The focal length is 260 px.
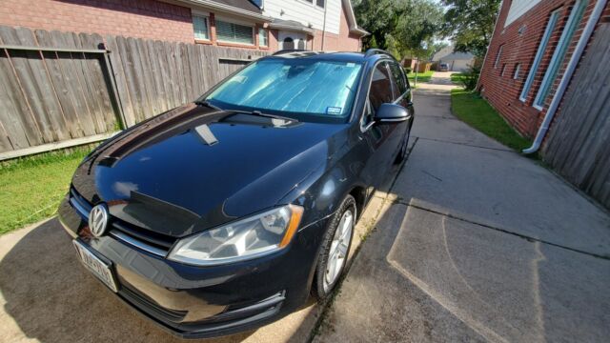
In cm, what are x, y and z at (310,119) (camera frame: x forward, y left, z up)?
(200, -4, 39)

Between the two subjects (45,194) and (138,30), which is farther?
(138,30)

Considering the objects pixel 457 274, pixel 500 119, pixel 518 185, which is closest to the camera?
pixel 457 274

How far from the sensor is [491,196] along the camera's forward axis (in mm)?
3438

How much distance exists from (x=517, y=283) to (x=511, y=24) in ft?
38.9

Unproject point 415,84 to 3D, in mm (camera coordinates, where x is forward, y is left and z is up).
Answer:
(19250, -8040, 6369)

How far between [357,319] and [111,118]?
5.00m

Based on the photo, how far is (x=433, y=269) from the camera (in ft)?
7.28

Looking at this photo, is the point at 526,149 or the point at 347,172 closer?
the point at 347,172

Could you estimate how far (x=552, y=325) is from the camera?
1.79 m

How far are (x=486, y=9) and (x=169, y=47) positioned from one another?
2454 cm

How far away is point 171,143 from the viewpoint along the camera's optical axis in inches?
69.1

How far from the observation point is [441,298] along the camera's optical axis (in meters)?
1.95

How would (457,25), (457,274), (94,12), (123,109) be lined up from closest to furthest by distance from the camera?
1. (457,274)
2. (123,109)
3. (94,12)
4. (457,25)

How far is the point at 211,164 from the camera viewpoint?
58.6 inches

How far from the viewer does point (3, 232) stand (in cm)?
238

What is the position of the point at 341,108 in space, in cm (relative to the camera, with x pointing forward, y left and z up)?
(208, -29, 50)

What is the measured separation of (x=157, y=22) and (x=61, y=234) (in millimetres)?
6954

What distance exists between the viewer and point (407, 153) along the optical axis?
486 centimetres

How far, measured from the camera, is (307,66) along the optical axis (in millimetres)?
2600

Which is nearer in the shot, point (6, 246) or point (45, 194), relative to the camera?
point (6, 246)

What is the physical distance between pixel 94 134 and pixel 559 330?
236 inches

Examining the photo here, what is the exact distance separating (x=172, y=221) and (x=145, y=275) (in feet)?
0.89
